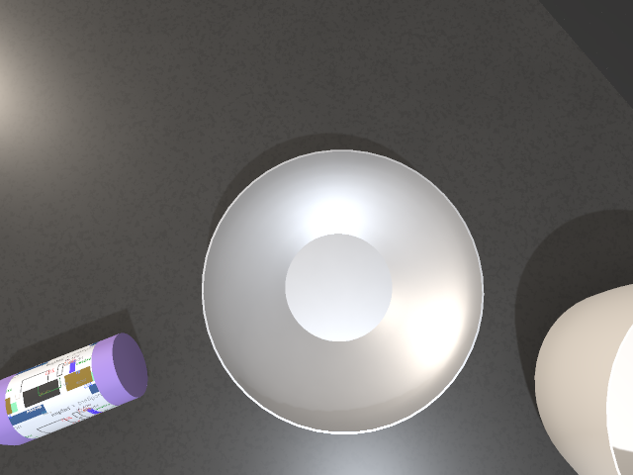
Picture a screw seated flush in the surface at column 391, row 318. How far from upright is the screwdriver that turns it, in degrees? ~28°
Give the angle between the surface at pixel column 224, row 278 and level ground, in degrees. ~47°
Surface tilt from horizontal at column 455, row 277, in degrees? ~46°
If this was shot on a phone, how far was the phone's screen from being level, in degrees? ~8°
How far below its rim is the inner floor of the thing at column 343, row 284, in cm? ~4.8 cm
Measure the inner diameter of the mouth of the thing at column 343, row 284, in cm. ~19.5 cm
